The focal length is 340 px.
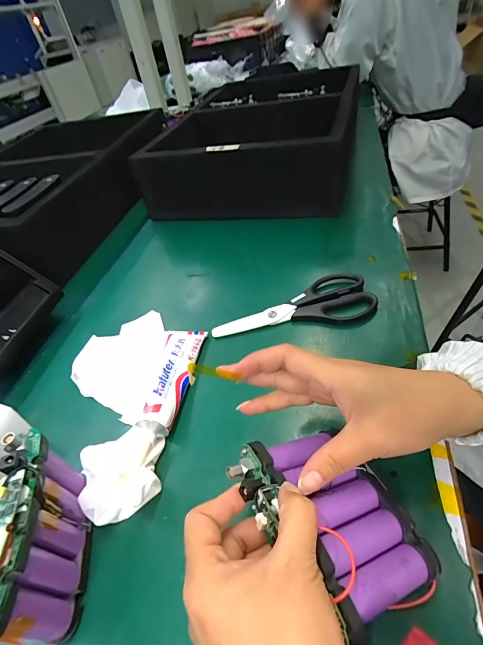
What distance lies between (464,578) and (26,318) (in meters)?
0.493

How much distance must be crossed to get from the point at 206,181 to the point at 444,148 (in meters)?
1.003

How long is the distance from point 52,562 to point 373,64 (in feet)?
4.386

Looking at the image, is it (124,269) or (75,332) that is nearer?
(75,332)

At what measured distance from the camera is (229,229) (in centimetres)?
58.5

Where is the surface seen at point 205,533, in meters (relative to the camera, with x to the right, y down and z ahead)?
(-0.021, 0.119, 0.190)

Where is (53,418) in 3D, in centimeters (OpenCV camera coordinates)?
(-21.8, 11.2, 39.1)

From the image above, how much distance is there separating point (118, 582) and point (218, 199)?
21.01 inches

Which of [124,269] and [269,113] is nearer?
[124,269]

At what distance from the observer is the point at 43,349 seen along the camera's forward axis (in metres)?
0.448

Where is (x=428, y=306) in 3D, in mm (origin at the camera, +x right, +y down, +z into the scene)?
(748, -62, 1348)

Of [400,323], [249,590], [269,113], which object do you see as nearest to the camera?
[249,590]

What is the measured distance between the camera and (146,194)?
61.0cm

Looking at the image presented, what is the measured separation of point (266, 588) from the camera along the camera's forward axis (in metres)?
0.157

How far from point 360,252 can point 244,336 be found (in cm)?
24.0

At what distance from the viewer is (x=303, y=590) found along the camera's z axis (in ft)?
0.509

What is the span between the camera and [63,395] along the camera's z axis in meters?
0.414

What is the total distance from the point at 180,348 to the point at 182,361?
1.9 cm

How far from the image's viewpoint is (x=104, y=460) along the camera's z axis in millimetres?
284

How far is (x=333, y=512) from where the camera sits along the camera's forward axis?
0.217 meters

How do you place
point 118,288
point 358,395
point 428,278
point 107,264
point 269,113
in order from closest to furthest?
point 358,395 < point 118,288 < point 107,264 < point 269,113 < point 428,278

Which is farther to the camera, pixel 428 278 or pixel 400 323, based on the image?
pixel 428 278

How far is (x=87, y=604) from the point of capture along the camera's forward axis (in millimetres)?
241
